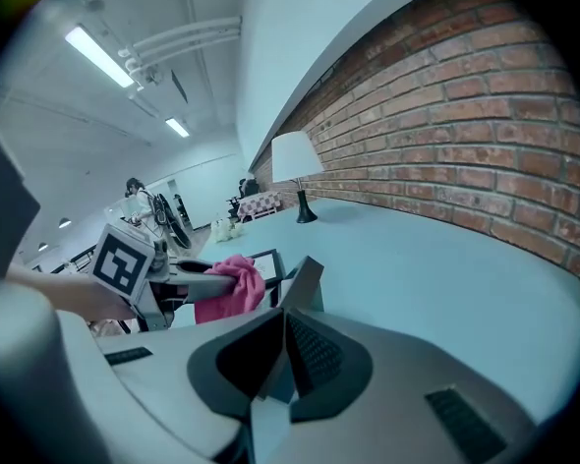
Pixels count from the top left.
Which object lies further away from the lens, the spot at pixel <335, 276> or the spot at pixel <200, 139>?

The spot at pixel <200, 139>.

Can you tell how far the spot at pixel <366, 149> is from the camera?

55 centimeters.

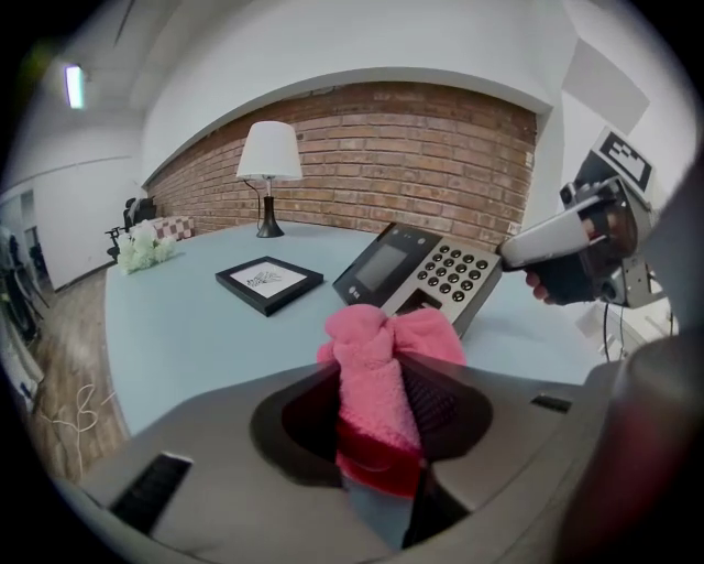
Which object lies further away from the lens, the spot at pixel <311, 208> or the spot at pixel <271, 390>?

The spot at pixel <311, 208>.

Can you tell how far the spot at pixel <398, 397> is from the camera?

9 centimeters.

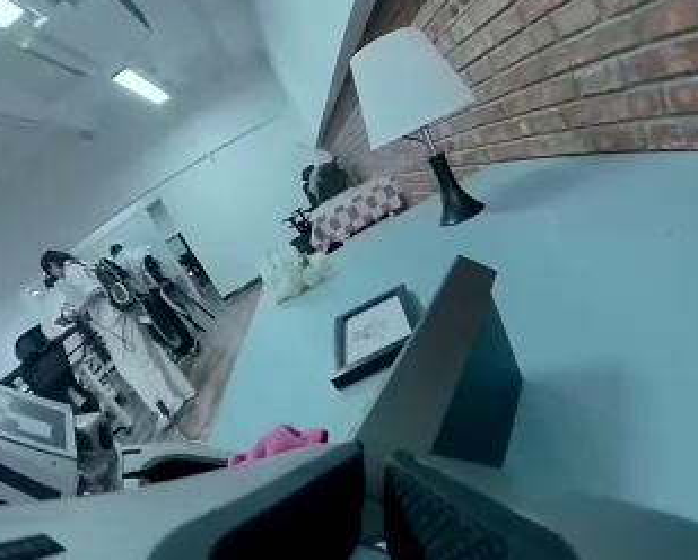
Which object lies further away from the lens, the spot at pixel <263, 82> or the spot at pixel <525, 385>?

The spot at pixel <263, 82>.

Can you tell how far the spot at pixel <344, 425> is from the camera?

30 centimeters.

